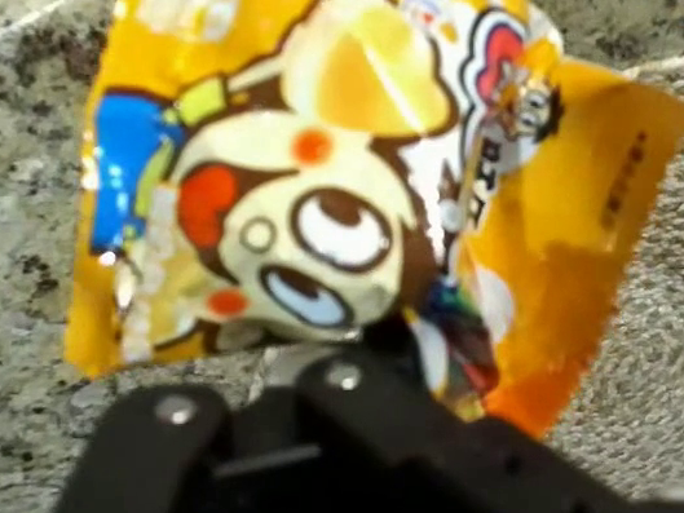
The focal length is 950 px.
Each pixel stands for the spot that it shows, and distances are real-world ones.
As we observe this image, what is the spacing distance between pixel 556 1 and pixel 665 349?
219 mm

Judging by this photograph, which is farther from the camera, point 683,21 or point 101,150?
point 683,21

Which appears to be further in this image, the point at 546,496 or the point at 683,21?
the point at 683,21

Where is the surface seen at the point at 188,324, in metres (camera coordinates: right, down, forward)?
(-0.021, 0.009, 0.140)

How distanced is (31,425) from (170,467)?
0.313 metres

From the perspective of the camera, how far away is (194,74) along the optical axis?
133 millimetres

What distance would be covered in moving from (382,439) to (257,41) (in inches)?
2.32

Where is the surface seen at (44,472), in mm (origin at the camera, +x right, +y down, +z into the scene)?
(-116, 86, 415)

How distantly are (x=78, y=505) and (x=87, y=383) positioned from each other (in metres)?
0.298

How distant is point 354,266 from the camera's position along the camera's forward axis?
132mm

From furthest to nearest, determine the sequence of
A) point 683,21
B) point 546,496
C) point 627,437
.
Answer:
1. point 627,437
2. point 683,21
3. point 546,496

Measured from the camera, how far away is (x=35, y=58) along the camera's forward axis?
295 mm

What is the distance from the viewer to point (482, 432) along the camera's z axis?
0.097 metres

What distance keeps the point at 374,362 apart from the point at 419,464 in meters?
0.029

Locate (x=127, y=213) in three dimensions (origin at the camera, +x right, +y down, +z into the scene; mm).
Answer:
(-29, -6, 138)

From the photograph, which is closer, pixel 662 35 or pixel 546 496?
pixel 546 496

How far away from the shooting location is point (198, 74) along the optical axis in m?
0.133

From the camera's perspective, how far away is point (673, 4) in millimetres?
329

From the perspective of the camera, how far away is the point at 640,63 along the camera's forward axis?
345 mm

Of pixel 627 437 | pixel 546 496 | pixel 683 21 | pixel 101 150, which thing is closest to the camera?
pixel 546 496

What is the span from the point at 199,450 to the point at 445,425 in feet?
0.085

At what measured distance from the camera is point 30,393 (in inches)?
15.16

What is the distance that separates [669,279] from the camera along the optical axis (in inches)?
16.86
